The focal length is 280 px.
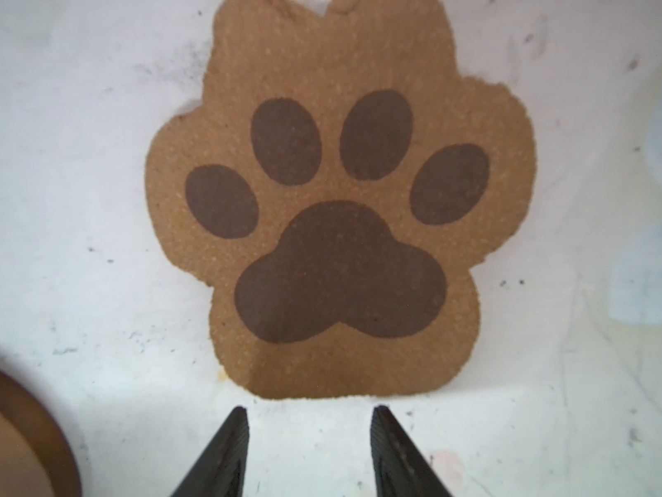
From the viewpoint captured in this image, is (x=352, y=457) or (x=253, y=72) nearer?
(x=253, y=72)

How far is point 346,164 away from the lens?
8.6cm

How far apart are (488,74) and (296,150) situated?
6.1cm

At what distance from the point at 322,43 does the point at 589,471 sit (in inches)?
6.70

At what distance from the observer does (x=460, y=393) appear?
10.4cm

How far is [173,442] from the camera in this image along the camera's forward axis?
0.344 feet

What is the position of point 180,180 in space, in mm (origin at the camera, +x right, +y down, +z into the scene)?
(-48, -20, 85)

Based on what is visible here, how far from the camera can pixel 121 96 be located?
0.286 ft

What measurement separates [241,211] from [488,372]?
10.2 cm

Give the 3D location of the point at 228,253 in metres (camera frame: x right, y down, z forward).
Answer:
(-0.034, 0.002, 0.089)

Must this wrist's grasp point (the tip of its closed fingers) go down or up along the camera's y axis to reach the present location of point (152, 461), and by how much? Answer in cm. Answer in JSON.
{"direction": "down", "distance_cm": 2.8}

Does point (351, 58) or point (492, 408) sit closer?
point (351, 58)

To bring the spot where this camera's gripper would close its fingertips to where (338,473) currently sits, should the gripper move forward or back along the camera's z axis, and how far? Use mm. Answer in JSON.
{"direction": "forward", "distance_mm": 17}

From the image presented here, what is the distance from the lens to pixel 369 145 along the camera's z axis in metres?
0.086

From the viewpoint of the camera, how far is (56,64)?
85 mm

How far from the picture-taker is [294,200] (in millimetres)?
87

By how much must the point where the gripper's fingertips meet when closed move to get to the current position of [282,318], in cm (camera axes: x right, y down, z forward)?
(-0.8, -3.3, 0.1)

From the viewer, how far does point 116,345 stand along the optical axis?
0.322 feet

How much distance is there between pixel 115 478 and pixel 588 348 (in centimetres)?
19.1

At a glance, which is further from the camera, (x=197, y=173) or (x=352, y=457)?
(x=352, y=457)

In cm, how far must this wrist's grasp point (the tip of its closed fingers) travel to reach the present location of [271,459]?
3.3

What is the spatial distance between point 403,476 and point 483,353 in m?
0.056

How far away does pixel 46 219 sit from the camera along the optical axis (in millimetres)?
91

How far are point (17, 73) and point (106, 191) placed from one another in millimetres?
43

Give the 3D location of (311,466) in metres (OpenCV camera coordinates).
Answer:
(-0.008, 0.082, 0.108)
